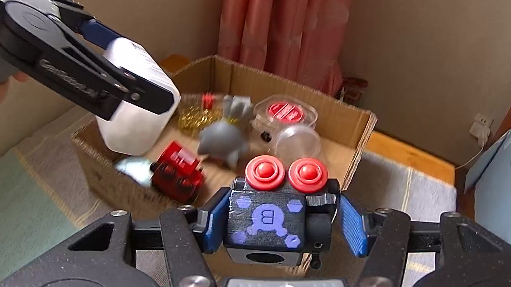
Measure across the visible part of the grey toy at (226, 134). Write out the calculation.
True span ≈ 7.5 cm
Edge pixels: (216, 158), (243, 96)
Span in pixels = √((243 - 216)² + (158 - 96)²) = 68 px
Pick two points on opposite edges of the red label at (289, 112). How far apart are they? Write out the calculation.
True span ≈ 4.5 cm
Edge pixels: (269, 107), (303, 117)
Span in pixels = √((303 - 269)² + (117 - 107)²) = 35 px
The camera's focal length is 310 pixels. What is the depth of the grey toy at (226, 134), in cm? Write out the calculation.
Distance = focal length · true span / span in pixels = 310 · 7.5 / 68 = 34.2 cm
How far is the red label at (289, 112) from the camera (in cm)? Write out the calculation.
Distance = focal length · true span / span in pixels = 310 · 4.5 / 35 = 39.9 cm
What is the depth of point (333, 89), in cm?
112.3
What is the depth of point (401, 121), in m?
1.281
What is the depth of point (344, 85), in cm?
123.6
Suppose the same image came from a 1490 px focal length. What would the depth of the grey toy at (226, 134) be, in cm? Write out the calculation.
Distance = focal length · true span / span in pixels = 1490 · 7.5 / 68 = 164.3 cm
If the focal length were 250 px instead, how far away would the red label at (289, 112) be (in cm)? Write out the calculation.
Distance = focal length · true span / span in pixels = 250 · 4.5 / 35 = 32.1 cm
